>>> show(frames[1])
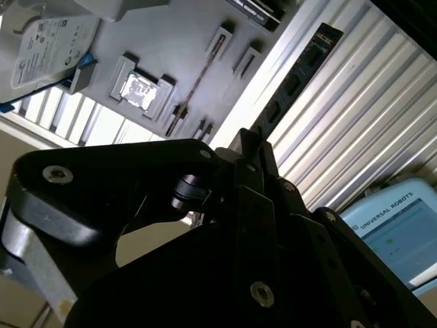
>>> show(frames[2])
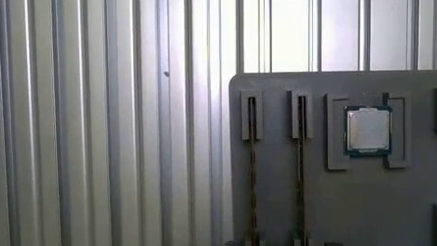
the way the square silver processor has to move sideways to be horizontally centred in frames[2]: left.
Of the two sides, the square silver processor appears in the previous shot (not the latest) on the left.
